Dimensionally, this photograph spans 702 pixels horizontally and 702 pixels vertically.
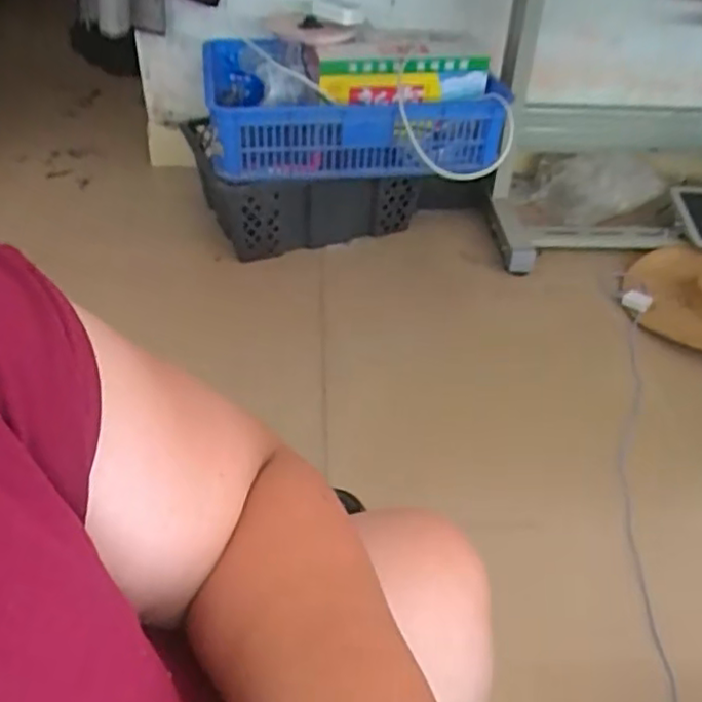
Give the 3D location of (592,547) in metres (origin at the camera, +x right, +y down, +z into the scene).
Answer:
(0.337, 0.274, 0.947)

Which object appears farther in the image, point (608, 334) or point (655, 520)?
point (608, 334)

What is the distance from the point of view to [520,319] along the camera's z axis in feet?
4.925

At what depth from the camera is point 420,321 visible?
1.529 m

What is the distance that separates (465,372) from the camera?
4.989 feet

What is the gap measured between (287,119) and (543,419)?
2.645 ft

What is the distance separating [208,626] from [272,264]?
123.3 centimetres

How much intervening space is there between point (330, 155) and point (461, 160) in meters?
0.340

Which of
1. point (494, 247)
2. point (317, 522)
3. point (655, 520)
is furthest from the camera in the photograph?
point (494, 247)

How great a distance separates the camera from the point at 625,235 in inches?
63.29

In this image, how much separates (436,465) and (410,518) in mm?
1038

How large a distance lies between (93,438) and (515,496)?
1333 millimetres

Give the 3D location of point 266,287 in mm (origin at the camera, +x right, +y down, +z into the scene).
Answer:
(-184, -137, 1479)

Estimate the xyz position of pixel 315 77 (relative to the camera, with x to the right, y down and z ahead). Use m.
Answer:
(-0.068, -0.526, 1.306)

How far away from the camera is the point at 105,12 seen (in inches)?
48.52

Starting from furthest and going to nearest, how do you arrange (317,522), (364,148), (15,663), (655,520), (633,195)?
1. (633,195)
2. (364,148)
3. (655,520)
4. (317,522)
5. (15,663)

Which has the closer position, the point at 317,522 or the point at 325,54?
the point at 317,522

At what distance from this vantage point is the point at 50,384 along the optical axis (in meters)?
0.219

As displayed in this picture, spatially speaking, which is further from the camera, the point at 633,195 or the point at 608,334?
the point at 633,195

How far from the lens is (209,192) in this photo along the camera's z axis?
1.454 meters

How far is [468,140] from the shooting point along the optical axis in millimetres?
1397

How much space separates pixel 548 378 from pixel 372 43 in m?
0.786

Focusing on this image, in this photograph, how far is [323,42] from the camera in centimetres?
138.6
